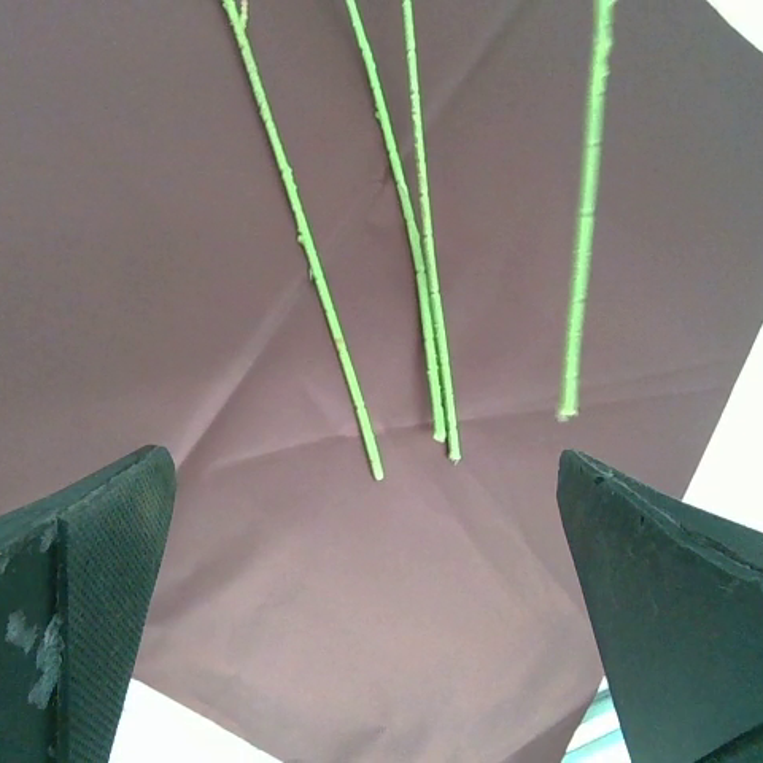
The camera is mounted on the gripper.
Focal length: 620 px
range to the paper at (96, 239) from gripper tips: 8 in
